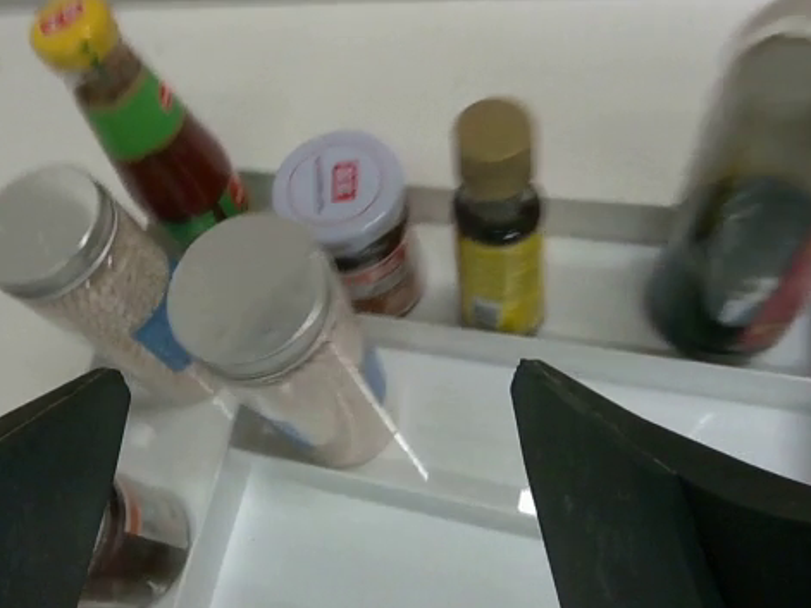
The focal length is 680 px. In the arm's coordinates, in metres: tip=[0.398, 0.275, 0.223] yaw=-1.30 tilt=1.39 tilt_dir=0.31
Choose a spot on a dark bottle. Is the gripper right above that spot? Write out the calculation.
Dark bottle: pixel (174, 169)
Where the gripper would land: (430, 533)
Gap right in the picture ≈ -0.090 m
Gap up in the picture ≈ 0.141 m
Picture right, in the arm's axes = (cos(yaw), sin(yaw)) = (cos(-1.30), sin(-1.30)) = (0.267, -0.964)
Picture up, in the arm's axes = (-sin(yaw), cos(yaw)) = (0.964, 0.267)
Move = gap right · picture right + gap up · picture up = -0.090 · (0.267, -0.964) + 0.141 · (0.964, 0.267) = (0.112, 0.124) m
New position = tip + move = (0.398, 0.275) + (0.112, 0.124) = (0.510, 0.399) m
Length of the move = √(0.112² + 0.124²) = 0.167 m
Lined up (within 0.02 m)? 0.167 ≥ 0.02, so no
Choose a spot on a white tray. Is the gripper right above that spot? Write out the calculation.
White tray: pixel (393, 577)
Where the gripper would land: (430, 533)
Gap right in the picture ≈ -0.019 m
Gap up in the picture ≈ -0.020 m
Picture right, in the arm's axes = (cos(yaw), sin(yaw)) = (cos(-1.30), sin(-1.30)) = (0.267, -0.964)
Picture up, in the arm's axes = (-sin(yaw), cos(yaw)) = (0.964, 0.267)
Move = gap right · picture right + gap up · picture up = -0.019 · (0.267, -0.964) + (-0.020) · (0.964, 0.267) = (-0.024, 0.013) m
New position = tip + move = (0.398, 0.275) + (-0.024, 0.013) = (0.374, 0.288) m
Length of the move = √((-0.024)² + 0.013²) = 0.027 m
Lined up (within 0.02 m)? 0.027 ≥ 0.02, so no
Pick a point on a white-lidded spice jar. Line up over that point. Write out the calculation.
White-lidded spice jar: pixel (59, 247)
Where the gripper would land: (430, 533)
Gap right in the picture ≈ -0.111 m
Gap up in the picture ≈ 0.081 m
Picture right, in the arm's axes = (cos(yaw), sin(yaw)) = (cos(-1.30), sin(-1.30)) = (0.267, -0.964)
Picture up, in the arm's axes = (-sin(yaw), cos(yaw)) = (0.964, 0.267)
Move = gap right · picture right + gap up · picture up = -0.111 · (0.267, -0.964) + 0.081 · (0.964, 0.267) = (0.048, 0.129) m
New position = tip + move = (0.398, 0.275) + (0.048, 0.129) = (0.446, 0.404) m
Length of the move = √(0.048² + 0.129²) = 0.138 m
Already lined up (within 0.02 m)? 0.138 ≥ 0.02, so no
